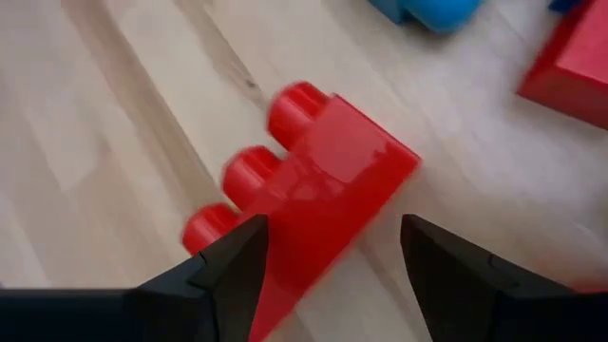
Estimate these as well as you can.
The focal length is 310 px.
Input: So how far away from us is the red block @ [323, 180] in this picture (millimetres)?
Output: About 104 millimetres.
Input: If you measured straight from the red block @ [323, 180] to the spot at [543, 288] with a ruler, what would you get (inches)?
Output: About 2.5 inches.
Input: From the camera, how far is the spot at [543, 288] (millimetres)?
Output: About 57 millimetres.
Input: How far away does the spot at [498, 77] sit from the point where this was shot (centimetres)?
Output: About 11.8 centimetres.
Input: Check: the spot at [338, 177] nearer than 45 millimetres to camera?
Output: No.
